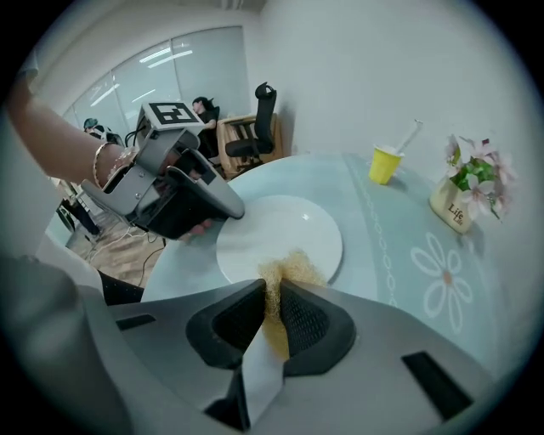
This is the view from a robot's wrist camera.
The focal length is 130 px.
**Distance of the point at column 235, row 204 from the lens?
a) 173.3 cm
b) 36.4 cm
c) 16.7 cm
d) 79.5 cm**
c) 16.7 cm

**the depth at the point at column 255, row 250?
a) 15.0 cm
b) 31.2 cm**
a) 15.0 cm

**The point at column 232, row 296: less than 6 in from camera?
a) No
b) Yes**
b) Yes

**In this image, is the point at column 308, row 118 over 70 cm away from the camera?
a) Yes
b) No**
a) Yes

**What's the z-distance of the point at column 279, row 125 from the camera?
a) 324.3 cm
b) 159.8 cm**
b) 159.8 cm

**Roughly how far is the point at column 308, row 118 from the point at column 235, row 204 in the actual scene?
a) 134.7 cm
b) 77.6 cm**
a) 134.7 cm

